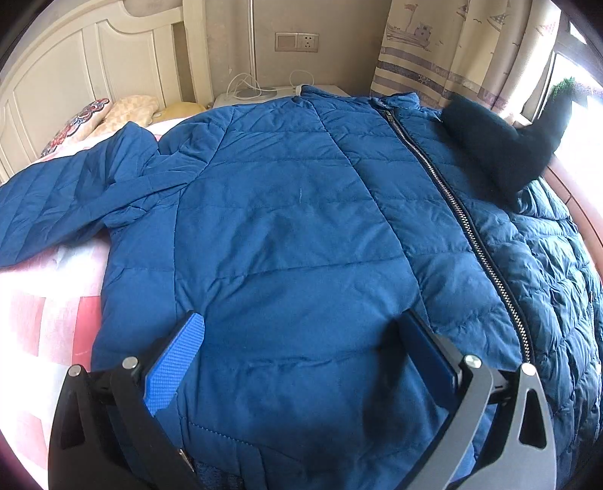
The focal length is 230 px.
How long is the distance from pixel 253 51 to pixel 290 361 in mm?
972

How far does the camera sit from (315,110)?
23.3 cm

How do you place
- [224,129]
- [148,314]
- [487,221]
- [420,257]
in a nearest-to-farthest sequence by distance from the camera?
[148,314] → [420,257] → [487,221] → [224,129]

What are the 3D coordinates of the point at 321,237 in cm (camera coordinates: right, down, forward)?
(1.1, -0.4, 12.7)

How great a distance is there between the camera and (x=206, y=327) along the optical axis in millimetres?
93

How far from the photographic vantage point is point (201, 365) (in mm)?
83

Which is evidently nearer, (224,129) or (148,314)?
(148,314)

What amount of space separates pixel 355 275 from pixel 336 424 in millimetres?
70

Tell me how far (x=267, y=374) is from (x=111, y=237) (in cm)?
12.9

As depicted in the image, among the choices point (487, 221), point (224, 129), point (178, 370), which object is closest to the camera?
point (178, 370)

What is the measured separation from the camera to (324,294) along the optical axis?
0.105 m

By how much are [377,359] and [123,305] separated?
12.5 cm

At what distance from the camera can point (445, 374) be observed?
0.058 metres

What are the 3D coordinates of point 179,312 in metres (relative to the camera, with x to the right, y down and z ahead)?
(-0.057, 0.032, 0.095)

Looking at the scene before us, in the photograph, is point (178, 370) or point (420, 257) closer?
point (178, 370)

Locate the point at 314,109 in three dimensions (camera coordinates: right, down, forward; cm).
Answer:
(1.5, -15.4, 23.3)

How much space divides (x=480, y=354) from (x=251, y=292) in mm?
121

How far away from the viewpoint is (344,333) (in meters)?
0.093

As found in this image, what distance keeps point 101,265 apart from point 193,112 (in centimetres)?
73.3

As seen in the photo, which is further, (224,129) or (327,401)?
(224,129)

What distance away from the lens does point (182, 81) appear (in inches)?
25.38

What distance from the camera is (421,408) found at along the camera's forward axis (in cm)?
7.3

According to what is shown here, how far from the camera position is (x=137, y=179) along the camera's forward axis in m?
0.137
